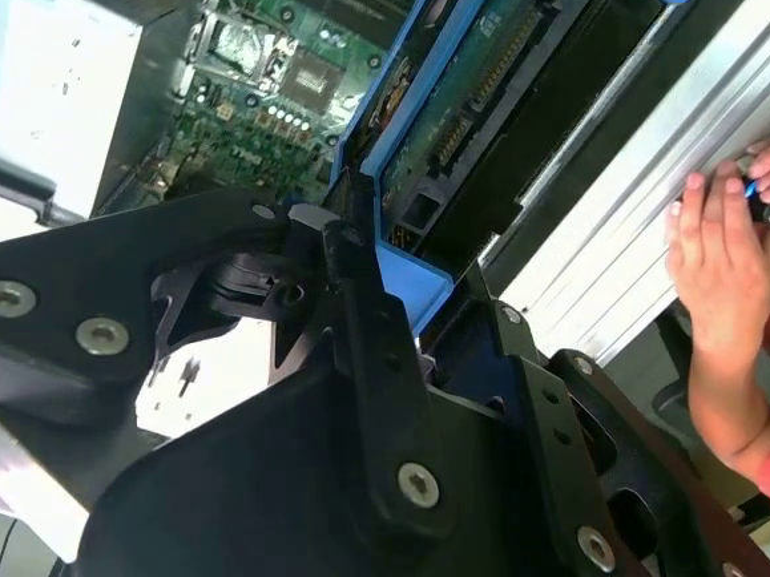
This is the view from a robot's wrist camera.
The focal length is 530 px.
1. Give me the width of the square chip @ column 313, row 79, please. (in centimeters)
About 4.0 cm
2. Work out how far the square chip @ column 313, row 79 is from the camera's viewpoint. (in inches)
About 16.8 in
